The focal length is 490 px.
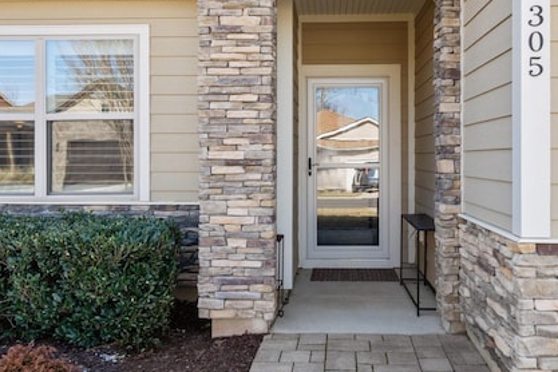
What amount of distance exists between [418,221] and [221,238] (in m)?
1.74

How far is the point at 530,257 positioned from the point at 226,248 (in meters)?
2.01

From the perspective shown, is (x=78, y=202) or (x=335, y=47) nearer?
(x=78, y=202)

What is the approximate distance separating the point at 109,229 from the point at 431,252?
2719 millimetres

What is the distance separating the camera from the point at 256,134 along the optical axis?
347 cm

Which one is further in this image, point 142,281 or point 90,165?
point 90,165

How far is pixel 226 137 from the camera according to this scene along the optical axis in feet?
11.5

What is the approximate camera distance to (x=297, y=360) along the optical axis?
312 cm

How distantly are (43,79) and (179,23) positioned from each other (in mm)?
1248

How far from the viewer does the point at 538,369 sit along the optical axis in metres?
2.37

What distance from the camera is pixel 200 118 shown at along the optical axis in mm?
3498

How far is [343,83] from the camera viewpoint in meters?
5.15

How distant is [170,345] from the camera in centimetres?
351

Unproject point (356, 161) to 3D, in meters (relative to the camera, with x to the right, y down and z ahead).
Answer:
(0.84, -0.27, 5.22)

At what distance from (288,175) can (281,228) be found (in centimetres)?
47

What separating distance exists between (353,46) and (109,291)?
3.37 m

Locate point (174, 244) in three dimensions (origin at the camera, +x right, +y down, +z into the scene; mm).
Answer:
(-735, 410, 3585)

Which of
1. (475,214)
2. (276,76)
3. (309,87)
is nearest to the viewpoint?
(475,214)

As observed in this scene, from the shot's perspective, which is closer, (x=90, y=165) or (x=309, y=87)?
(x=90, y=165)

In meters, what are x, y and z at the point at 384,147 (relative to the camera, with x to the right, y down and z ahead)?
(1.14, -0.41, 5.17)

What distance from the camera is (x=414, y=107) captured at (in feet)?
15.9

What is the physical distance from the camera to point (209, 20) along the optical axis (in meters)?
3.43

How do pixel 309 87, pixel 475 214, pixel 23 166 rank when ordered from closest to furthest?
1. pixel 475 214
2. pixel 23 166
3. pixel 309 87
